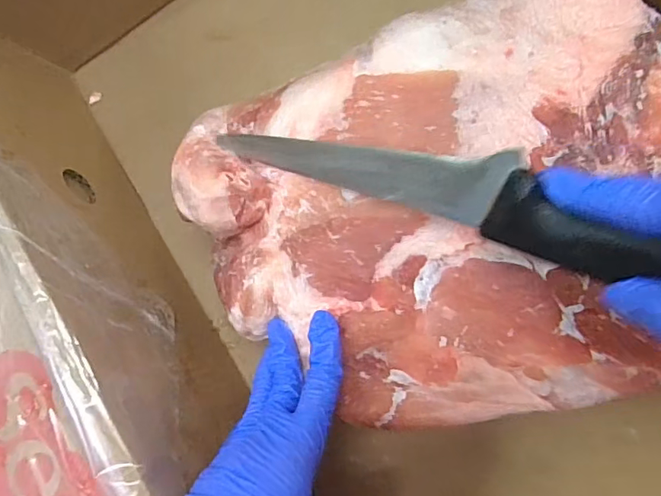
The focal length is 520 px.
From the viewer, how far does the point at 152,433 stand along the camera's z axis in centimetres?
29.8

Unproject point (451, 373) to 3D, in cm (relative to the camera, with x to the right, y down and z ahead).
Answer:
(6.9, 7.1, 28.9)

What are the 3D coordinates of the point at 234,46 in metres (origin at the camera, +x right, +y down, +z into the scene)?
(-0.086, -0.184, 0.470)

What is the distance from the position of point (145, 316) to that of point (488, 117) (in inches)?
10.00

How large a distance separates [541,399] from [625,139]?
14.5 cm

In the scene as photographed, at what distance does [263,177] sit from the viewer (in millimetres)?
329

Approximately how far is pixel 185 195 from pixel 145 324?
3.56 inches

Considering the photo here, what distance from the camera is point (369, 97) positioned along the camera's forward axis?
0.30 metres

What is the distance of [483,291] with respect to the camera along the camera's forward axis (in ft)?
0.91

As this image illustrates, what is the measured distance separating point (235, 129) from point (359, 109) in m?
0.10

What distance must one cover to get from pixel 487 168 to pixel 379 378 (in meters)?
0.14

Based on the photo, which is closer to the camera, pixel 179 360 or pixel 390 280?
pixel 390 280

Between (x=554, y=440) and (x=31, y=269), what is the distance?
1.229 feet

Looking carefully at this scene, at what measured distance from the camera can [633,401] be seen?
0.36 metres

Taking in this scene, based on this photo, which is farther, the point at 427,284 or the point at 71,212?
the point at 71,212

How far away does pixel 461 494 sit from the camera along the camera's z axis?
1.339 ft

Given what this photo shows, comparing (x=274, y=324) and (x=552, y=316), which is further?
(x=274, y=324)

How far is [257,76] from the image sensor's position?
0.48 meters

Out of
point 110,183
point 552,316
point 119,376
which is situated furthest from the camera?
point 110,183

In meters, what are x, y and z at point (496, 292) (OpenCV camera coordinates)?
(0.090, 0.024, 0.277)

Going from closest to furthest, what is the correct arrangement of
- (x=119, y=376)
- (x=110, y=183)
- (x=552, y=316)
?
(x=552, y=316), (x=119, y=376), (x=110, y=183)

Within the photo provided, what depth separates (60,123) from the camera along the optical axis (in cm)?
40.9

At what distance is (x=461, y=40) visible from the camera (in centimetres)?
27.8
